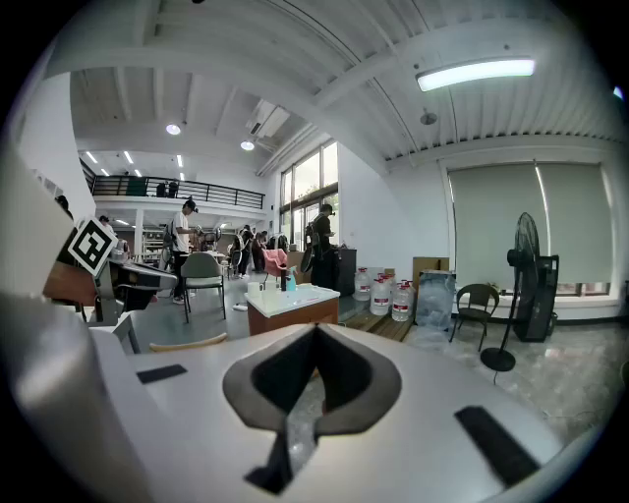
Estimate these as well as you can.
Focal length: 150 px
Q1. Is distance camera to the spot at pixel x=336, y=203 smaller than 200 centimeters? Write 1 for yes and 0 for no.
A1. 0

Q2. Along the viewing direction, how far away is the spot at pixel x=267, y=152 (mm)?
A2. Its depth is about 6058 millimeters.

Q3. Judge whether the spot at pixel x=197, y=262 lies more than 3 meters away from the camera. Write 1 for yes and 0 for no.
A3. 0

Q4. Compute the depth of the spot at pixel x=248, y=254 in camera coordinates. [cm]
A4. Close to 406.5 centimeters.

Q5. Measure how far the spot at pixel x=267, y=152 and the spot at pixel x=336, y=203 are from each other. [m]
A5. They're about 4.832 meters apart.

